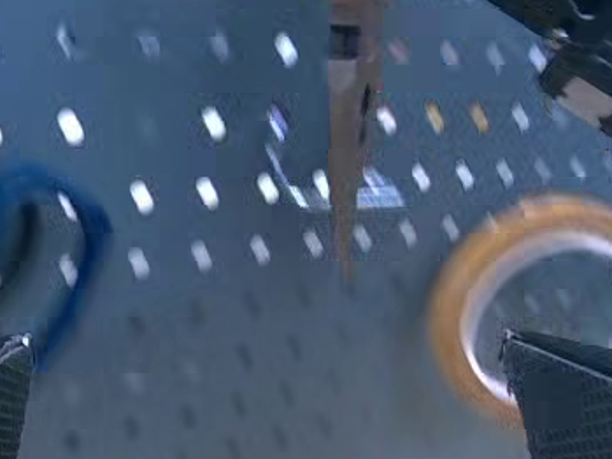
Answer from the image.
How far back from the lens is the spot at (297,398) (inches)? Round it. 11 inches.
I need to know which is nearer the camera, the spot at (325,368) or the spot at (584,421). The spot at (584,421).
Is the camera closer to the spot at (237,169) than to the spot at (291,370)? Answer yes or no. Yes.
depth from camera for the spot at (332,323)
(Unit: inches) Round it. 10 inches.
